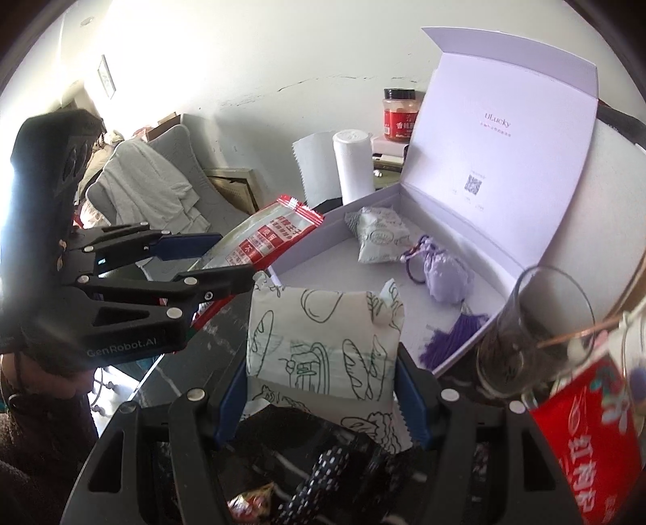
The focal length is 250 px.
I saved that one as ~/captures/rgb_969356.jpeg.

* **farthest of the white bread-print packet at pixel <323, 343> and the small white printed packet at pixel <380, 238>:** the small white printed packet
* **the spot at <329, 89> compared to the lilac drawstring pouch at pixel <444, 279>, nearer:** the lilac drawstring pouch at pixel <444, 279>
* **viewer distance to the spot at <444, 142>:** 25.6 cm
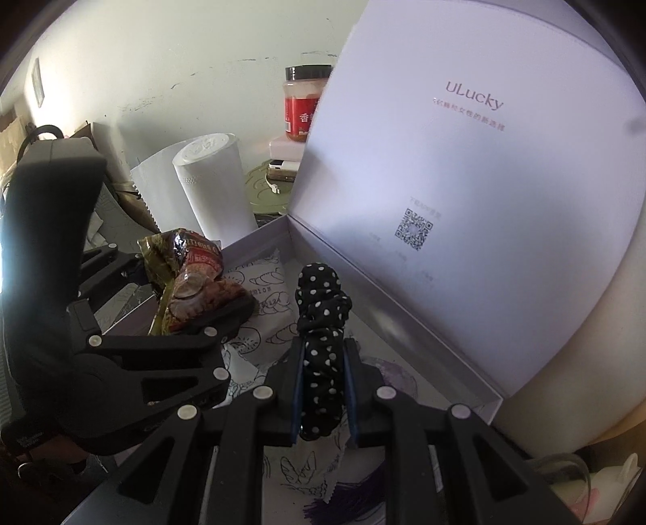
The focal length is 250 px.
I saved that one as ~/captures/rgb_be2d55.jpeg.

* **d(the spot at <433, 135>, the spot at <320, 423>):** 16.0 cm
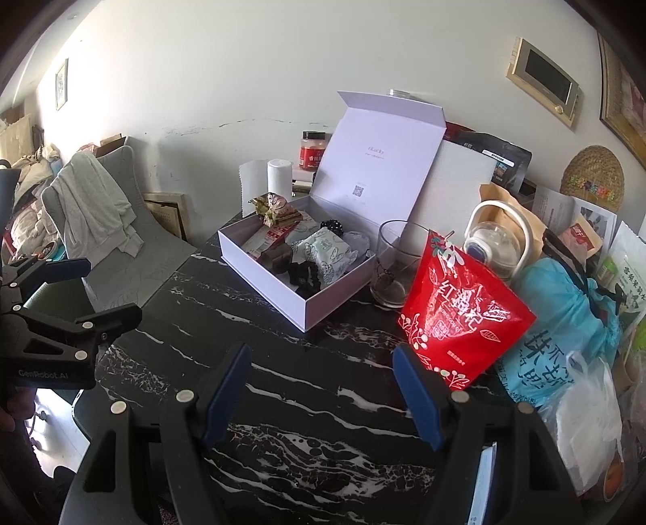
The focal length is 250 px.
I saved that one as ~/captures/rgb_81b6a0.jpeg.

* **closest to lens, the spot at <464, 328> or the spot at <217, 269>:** the spot at <464, 328>
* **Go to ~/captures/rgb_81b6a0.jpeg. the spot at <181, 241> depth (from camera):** 94.8 cm
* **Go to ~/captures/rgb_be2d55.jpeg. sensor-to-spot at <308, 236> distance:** 20.7 cm
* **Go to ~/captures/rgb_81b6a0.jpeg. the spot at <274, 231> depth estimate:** 44.8 cm
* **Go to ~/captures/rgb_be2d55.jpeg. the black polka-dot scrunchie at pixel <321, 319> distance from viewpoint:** 11.7 cm
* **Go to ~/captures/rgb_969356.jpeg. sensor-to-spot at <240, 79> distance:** 54.1 cm
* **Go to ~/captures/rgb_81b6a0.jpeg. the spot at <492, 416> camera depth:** 6.2 cm
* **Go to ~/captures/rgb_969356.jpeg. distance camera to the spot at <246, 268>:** 13.8 cm
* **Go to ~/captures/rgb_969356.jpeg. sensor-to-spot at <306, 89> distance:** 48.2 cm
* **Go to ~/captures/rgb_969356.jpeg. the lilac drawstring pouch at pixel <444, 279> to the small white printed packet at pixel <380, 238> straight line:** 9.0 cm
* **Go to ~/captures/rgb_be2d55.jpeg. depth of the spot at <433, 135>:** 11.4 cm
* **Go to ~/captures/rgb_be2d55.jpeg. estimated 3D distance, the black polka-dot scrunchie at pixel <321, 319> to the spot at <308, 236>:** 10.6 cm
